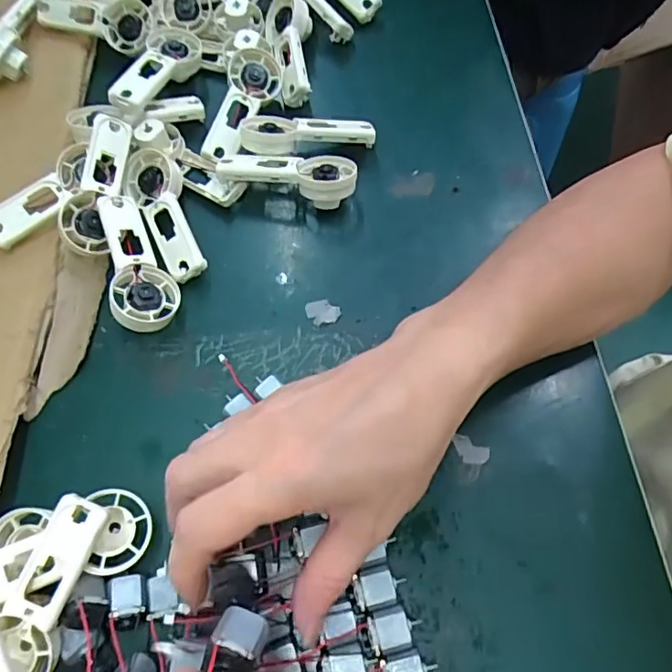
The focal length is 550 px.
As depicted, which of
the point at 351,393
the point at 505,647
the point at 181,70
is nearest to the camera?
the point at 351,393

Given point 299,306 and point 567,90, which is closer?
point 299,306

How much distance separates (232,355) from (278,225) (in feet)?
0.367

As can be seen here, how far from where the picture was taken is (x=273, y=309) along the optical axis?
36.3 centimetres

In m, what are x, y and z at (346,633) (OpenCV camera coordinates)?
(0.005, 0.144, 0.267)

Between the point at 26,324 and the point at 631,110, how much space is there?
1.054 metres

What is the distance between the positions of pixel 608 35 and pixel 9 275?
2.582 ft

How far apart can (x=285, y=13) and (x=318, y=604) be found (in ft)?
1.332

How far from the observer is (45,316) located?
0.344 m

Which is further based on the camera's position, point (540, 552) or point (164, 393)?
point (164, 393)

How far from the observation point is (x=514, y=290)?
0.270 meters

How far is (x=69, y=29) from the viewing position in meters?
0.426

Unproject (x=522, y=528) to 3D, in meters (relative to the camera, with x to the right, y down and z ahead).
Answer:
(0.101, 0.104, 0.298)

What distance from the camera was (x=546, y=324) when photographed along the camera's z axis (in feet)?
0.895

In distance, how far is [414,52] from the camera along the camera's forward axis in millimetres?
454

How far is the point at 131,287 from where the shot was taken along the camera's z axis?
0.332 metres

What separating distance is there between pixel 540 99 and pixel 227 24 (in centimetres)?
51.7

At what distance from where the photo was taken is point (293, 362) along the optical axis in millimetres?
341

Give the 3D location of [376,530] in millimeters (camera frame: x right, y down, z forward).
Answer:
(17, 81, 231)

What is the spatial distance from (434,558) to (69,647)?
0.184 metres

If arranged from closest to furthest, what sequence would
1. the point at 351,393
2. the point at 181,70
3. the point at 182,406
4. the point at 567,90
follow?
the point at 351,393, the point at 182,406, the point at 181,70, the point at 567,90

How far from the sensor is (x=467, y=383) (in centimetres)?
24.1
